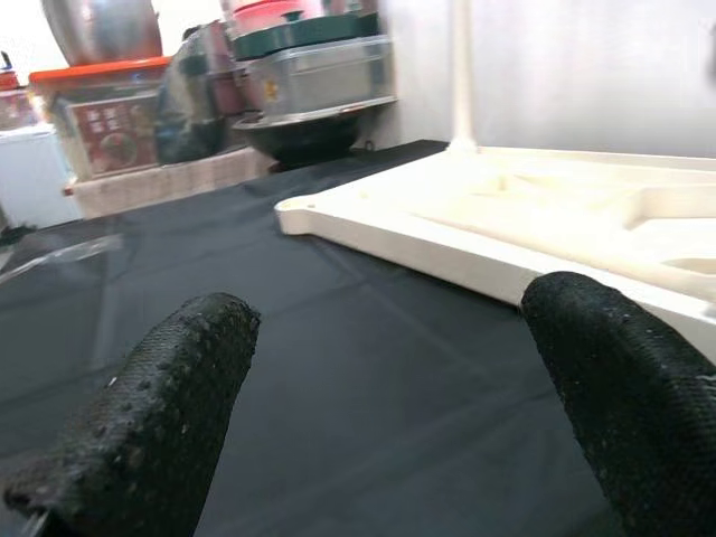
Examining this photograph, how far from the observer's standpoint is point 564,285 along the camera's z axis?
0.297 ft

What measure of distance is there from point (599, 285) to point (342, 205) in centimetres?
49.2

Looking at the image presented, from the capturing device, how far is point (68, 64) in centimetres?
122.3

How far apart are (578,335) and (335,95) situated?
1.065 m

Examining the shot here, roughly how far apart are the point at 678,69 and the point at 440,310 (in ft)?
1.557

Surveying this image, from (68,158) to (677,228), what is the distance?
1.364 m

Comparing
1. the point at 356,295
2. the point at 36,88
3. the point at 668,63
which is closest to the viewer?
the point at 356,295

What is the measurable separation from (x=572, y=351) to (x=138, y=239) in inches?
27.21

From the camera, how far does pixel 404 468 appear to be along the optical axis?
230mm

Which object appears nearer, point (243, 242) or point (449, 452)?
point (449, 452)

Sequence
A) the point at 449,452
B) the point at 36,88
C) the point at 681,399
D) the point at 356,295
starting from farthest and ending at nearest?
the point at 36,88 > the point at 356,295 > the point at 449,452 > the point at 681,399

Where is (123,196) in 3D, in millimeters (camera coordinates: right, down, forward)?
(-660, -176, 1251)

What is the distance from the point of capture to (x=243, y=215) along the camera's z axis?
70.3 cm

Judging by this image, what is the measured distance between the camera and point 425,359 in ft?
1.020

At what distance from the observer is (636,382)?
68 millimetres

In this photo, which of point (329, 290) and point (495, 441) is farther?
point (329, 290)

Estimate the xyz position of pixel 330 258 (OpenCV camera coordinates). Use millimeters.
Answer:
(-37, -2, 502)

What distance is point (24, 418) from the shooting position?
0.317 meters

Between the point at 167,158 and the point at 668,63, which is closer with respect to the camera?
the point at 668,63

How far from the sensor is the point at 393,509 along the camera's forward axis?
21.0 centimetres

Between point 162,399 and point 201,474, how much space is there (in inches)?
0.72

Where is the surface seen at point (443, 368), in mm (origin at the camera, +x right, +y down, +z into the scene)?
(52, 70, 299)

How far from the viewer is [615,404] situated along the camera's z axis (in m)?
0.072
